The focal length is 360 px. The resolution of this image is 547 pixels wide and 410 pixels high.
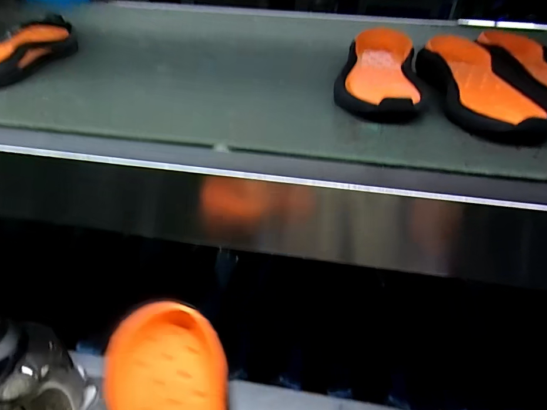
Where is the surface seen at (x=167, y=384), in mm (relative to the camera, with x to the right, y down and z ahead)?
(-91, 153, 307)

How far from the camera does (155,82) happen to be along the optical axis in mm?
525

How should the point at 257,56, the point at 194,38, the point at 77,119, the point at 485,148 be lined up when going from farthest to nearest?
the point at 194,38
the point at 257,56
the point at 77,119
the point at 485,148

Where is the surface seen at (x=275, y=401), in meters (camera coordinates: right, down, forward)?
(0.003, 0.309, 0.567)

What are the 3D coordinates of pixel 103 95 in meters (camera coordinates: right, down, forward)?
(-0.226, -0.145, 0.475)

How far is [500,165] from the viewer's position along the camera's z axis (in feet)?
1.19

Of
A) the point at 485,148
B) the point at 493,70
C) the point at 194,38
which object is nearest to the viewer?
the point at 485,148

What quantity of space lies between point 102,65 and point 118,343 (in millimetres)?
446

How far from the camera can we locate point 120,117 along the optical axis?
0.44m

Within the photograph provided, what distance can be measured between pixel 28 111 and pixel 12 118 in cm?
2.1

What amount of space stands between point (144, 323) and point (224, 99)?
316 millimetres

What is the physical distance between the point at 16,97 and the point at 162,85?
18.4 centimetres

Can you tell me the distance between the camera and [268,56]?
644 millimetres

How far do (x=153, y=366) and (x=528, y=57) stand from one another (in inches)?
25.62

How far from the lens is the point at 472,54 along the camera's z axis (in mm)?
510

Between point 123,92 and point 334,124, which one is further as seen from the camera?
point 123,92

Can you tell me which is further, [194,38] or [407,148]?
[194,38]

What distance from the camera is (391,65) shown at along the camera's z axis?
1.710ft

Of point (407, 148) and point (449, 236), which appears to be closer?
point (407, 148)

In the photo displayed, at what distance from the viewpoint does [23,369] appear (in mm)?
450

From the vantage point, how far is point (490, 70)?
19.22 inches

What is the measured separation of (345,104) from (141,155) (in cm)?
25.1

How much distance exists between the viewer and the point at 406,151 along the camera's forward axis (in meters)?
0.38
